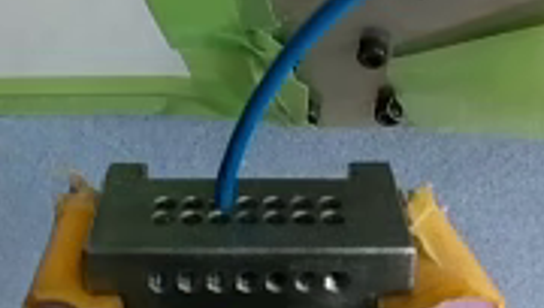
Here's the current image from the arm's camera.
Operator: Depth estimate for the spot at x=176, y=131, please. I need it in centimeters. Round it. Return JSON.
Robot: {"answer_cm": 39}
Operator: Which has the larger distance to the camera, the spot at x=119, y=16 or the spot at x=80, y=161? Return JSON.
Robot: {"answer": "spot at x=80, y=161"}
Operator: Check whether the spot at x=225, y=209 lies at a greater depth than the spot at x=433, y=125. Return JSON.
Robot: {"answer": false}
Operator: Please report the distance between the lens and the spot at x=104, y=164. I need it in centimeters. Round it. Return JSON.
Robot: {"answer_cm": 41}
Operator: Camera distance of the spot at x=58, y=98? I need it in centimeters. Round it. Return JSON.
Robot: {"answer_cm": 38}
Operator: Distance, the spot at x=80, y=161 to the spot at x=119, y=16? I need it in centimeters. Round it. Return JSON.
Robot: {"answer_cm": 11}
